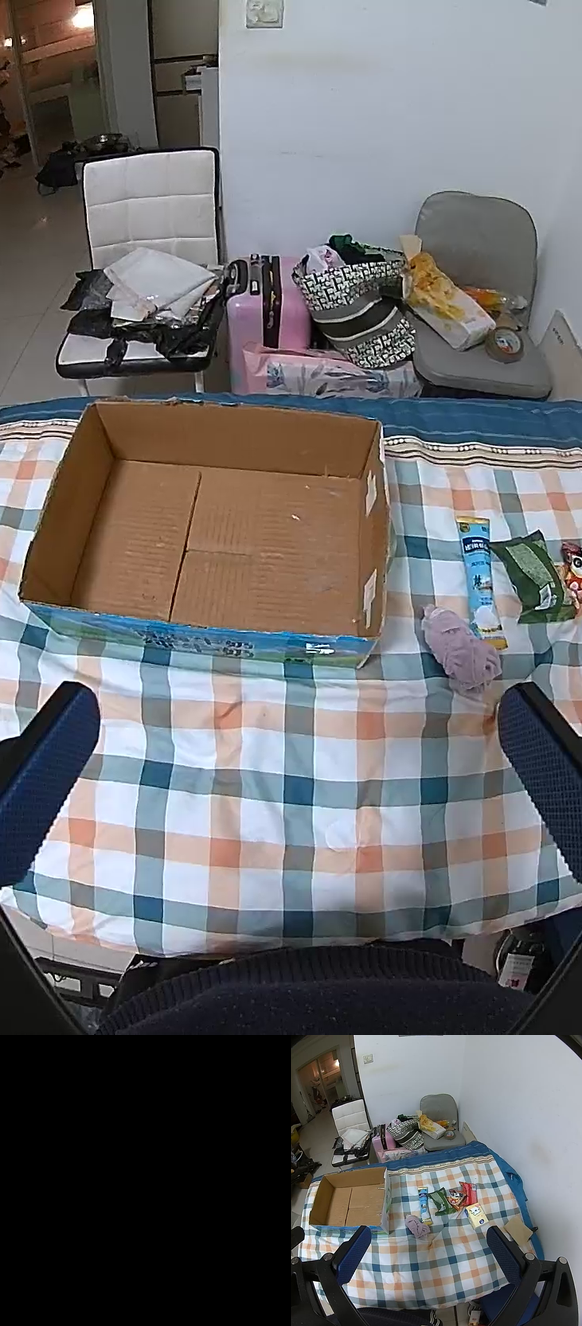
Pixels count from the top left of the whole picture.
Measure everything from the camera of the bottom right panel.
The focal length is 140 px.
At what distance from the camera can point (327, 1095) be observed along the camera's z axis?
2702 mm

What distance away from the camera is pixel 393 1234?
0.474 meters

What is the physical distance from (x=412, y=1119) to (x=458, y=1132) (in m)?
0.488

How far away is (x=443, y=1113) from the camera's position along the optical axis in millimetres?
1352

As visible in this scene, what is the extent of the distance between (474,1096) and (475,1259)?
3.775 feet

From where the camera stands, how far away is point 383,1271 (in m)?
0.385

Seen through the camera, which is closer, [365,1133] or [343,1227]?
[343,1227]

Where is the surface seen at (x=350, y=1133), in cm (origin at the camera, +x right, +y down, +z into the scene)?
(-90.1, -50.5, 119.2)

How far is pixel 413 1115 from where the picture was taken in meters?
1.374

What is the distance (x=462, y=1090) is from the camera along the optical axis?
1154 mm

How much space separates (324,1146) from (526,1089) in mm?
2927

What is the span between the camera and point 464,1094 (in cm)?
114.0

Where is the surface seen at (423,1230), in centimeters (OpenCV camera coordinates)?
(-4.5, 17.8, 46.5)

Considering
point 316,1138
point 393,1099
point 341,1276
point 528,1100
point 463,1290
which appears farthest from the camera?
point 316,1138

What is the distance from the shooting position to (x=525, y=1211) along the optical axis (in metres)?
0.549

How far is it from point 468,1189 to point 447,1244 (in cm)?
24.0

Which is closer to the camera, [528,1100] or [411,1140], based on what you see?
[528,1100]
